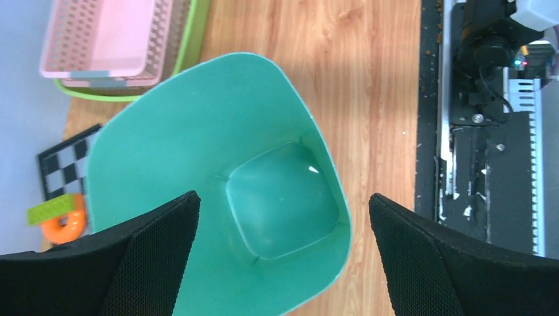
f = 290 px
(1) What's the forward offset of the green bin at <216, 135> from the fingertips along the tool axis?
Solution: Looks like 18cm.
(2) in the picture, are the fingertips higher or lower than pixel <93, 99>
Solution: In the picture, the fingertips appear lower than pixel <93, 99>.
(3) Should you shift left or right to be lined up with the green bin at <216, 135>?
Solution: Left for the green bin at <216, 135>.
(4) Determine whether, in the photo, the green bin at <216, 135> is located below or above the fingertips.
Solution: The green bin at <216, 135> appears above the fingertips in the photo.
